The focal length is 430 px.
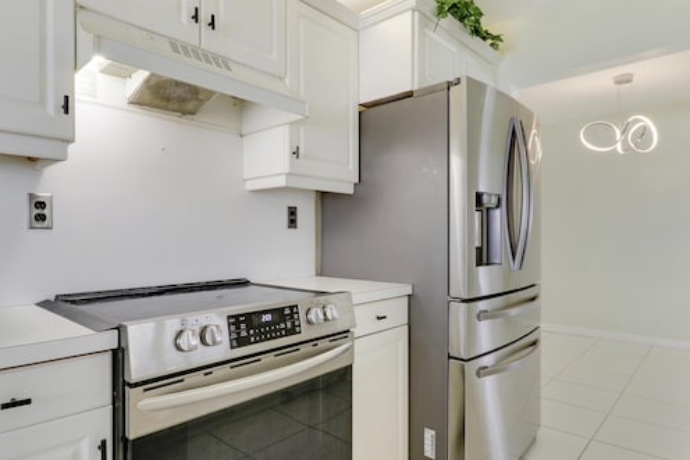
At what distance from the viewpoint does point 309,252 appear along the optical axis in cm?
244

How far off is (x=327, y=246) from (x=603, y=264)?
3777 mm

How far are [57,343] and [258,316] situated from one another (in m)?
0.53

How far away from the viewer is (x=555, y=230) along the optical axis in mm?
5123

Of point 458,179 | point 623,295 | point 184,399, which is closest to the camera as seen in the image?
point 184,399

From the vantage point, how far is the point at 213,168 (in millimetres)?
1990

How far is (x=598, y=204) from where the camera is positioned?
15.8ft

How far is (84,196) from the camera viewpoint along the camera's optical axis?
157cm

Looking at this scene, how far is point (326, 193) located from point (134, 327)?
1537 mm

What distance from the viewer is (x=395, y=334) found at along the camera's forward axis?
1.99 meters

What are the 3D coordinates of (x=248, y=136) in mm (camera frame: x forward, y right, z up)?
(2096, -474, 454)

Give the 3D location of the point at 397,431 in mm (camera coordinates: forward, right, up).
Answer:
(1988, 236, -922)

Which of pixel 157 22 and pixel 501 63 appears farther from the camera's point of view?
pixel 501 63

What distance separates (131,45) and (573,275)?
5.10 m

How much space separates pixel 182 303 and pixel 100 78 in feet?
3.04

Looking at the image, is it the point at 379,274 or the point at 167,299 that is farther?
the point at 379,274

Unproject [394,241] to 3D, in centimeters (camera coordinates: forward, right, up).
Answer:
(212, 24, -5)

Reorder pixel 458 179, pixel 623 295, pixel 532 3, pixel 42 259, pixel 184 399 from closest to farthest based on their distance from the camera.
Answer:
pixel 184 399, pixel 42 259, pixel 458 179, pixel 532 3, pixel 623 295

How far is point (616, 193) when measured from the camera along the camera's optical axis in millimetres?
4710

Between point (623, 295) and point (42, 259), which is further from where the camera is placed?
point (623, 295)

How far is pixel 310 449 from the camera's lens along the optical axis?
4.92 feet

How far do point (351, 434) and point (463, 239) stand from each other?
0.92 m

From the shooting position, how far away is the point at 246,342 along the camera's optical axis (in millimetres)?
1280
